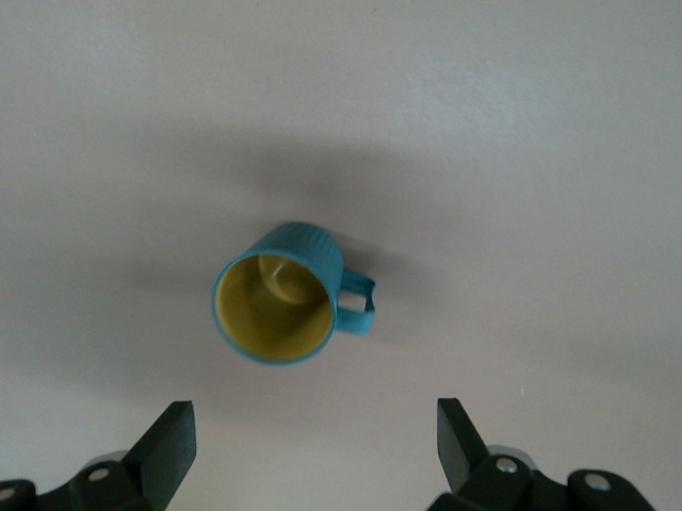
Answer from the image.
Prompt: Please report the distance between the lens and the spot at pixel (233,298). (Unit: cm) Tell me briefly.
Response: Its depth is about 31 cm.

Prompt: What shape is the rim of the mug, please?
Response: Round

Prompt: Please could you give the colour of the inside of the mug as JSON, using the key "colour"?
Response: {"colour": "yellow"}

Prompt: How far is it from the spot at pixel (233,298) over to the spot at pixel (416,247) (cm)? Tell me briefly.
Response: Estimated: 15 cm.

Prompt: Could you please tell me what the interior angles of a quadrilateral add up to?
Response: The interior angles of a quadrilateral add up to 360 degrees.

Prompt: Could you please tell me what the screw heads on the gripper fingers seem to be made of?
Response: Metal

